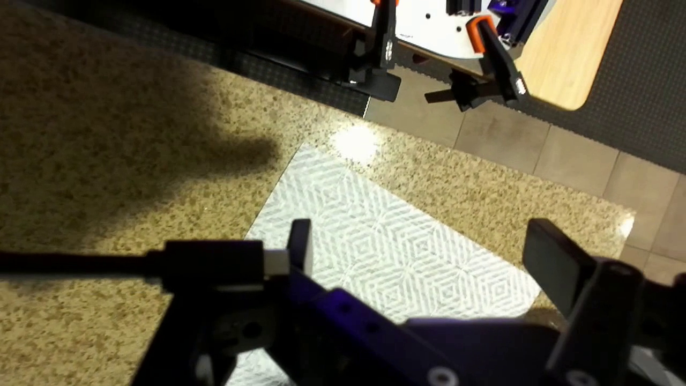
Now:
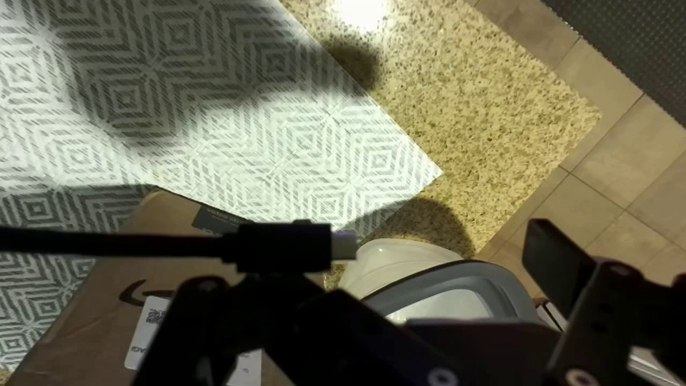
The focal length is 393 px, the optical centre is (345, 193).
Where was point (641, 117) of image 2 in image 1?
[628, 172]
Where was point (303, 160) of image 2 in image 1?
[449, 306]
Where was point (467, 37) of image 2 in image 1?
[534, 194]
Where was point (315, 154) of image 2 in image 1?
[456, 298]
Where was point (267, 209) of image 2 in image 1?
hidden
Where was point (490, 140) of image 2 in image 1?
hidden
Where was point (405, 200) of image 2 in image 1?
[523, 313]
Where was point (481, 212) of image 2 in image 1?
hidden
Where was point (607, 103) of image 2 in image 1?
[594, 167]
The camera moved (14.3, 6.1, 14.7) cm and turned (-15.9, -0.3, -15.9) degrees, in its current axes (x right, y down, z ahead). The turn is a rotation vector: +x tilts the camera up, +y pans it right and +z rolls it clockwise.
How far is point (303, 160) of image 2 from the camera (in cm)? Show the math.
Match in image 1: (449, 306)
Lens distortion: small
Without the rotation = (449, 306) rotated by (15.9, 0.3, 15.9) degrees = (427, 218)
Shift in x = 427 - 303 = 124 px
Pixels from centre = 427 - 345 = 82 px
Depth = (focal length * move right - pixels from centre * move ahead) / shift = (393 * 14.3 - 82 * 14.7) / 124 = (5619.9 - 1205.4) / 124 = 4414.5 / 124 = 35.6 cm
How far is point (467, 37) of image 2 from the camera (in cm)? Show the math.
Match in image 1: (534, 194)
Lens distortion: small
Without the rotation = (534, 194) rotated by (15.9, 0.3, 15.9) degrees = (548, 138)
Shift in y = 138 - 37 = 101 px
Pixels from centre = 138 - 193 = -55 px
Depth = (focal length * move down - pixels from centre * move ahead) / shift = (393 * 6.1 - (-55) * 14.7) / 101 = (2397.3 - (-808.5)) / 101 = 3205.8 / 101 = 31.7 cm
